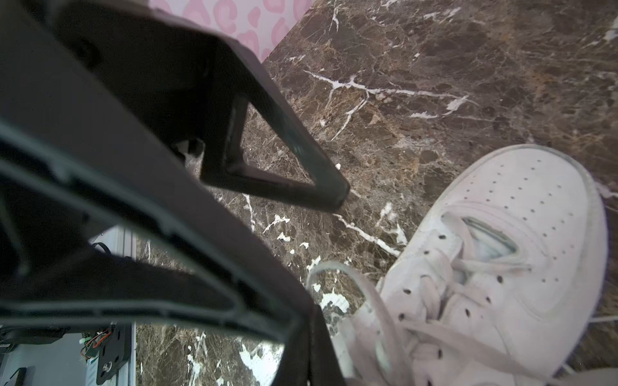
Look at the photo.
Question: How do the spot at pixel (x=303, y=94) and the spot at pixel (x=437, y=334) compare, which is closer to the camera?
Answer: The spot at pixel (x=437, y=334).

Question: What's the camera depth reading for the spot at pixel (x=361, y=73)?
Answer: About 327 mm.

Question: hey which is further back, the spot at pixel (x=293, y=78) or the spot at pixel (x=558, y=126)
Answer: The spot at pixel (x=293, y=78).

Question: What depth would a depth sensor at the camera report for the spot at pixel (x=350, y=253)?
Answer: About 229 mm.

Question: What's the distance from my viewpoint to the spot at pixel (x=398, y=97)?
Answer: About 276 mm.

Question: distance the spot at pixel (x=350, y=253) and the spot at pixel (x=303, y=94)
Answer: About 274 mm.

